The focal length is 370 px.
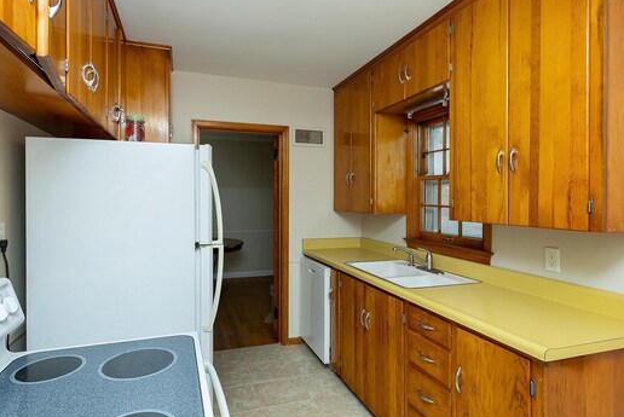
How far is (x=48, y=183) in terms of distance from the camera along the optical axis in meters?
1.57

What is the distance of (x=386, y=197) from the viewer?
287cm

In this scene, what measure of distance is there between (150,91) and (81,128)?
0.75m

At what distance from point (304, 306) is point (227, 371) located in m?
0.85

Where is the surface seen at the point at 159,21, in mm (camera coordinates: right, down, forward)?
(-904, -1098, 2176)

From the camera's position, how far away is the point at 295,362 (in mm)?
3017

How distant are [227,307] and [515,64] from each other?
3921 millimetres

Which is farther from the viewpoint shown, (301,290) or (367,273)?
(301,290)

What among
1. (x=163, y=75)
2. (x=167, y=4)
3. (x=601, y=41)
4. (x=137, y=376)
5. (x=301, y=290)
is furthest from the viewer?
(x=301, y=290)

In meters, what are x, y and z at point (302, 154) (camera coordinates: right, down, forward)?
(-0.09, -0.49, 3.42)

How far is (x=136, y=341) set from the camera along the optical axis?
1.27m

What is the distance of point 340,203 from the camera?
338 centimetres

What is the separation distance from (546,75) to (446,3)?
31.1 inches

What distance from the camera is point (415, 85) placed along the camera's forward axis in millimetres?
2347

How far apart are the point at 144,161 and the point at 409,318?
1.50m

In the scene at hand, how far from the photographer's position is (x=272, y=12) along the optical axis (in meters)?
2.10

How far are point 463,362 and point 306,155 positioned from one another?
232 cm

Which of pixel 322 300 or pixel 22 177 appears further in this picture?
pixel 322 300

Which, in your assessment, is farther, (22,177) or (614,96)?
(22,177)

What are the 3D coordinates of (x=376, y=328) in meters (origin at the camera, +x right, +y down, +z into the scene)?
(0.37, 0.71, 2.18)

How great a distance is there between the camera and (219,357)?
3.08 metres

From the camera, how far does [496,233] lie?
6.85 feet

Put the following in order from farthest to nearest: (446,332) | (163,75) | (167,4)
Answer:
(163,75)
(167,4)
(446,332)
